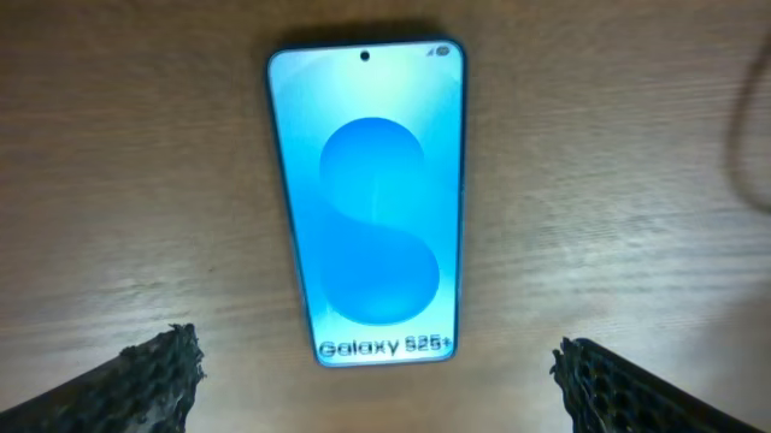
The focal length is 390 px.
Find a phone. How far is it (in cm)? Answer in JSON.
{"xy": [368, 98], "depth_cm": 15.4}
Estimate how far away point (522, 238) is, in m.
0.195
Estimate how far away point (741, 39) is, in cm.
16.1
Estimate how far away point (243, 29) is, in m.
0.150
